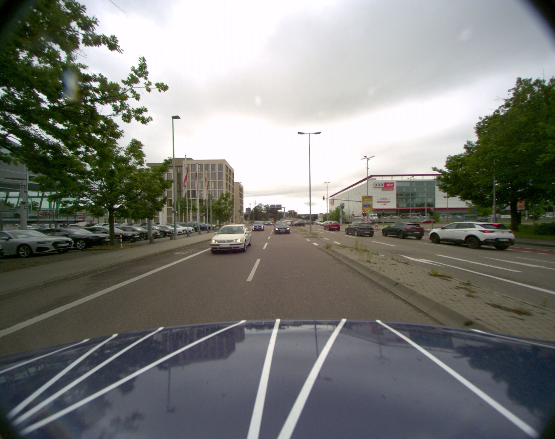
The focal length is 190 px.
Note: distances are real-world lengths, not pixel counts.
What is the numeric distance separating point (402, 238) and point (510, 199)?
64.8 feet

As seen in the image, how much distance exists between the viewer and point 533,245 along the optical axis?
14.8 metres

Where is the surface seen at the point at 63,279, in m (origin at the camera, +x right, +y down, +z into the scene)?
(-6.45, 1.73, 5.85)

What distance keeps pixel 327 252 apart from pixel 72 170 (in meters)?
12.1

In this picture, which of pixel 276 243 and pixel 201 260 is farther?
pixel 276 243

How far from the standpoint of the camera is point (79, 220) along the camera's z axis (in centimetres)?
2658

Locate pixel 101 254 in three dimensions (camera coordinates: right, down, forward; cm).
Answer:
(-924, 171, 1016)

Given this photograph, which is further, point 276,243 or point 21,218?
point 21,218

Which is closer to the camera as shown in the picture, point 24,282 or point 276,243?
point 24,282

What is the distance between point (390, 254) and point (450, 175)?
24819 mm

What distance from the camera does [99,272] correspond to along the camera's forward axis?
670 centimetres

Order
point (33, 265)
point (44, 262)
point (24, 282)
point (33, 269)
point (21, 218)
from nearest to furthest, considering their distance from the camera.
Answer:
point (24, 282)
point (33, 269)
point (33, 265)
point (44, 262)
point (21, 218)

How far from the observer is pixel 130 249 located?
11587 millimetres

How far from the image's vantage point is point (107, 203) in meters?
11.0

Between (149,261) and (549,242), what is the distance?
27.9m

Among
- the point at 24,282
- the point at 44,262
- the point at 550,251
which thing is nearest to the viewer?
the point at 24,282

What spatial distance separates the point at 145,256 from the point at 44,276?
11.5 feet

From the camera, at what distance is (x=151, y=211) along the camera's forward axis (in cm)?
1384

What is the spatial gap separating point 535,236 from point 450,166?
37.6 ft

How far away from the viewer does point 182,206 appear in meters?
47.8

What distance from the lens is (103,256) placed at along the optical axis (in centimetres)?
945

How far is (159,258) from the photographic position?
32.3 feet

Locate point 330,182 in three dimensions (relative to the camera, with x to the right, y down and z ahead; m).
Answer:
(17.35, -13.03, 65.29)
